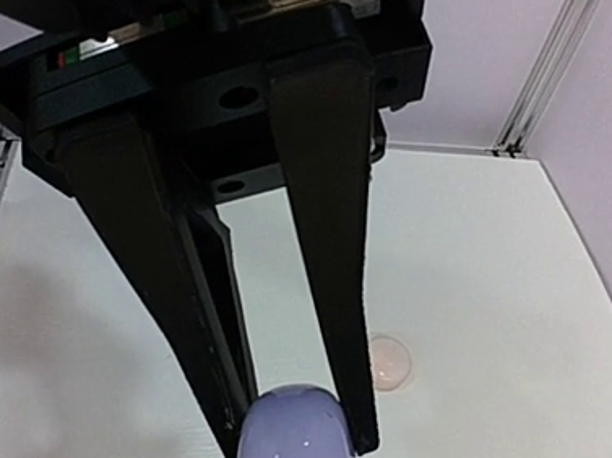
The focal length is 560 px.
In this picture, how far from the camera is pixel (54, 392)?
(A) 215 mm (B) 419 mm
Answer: (B) 419 mm
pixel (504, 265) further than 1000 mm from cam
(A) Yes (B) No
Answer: (B) No
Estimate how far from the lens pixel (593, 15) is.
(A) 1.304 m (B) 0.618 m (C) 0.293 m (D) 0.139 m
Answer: (B) 0.618 m
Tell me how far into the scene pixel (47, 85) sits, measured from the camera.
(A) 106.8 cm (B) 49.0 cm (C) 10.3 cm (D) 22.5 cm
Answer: (C) 10.3 cm
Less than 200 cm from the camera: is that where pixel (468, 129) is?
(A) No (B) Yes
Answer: (B) Yes
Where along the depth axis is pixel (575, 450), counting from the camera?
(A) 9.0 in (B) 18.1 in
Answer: (B) 18.1 in
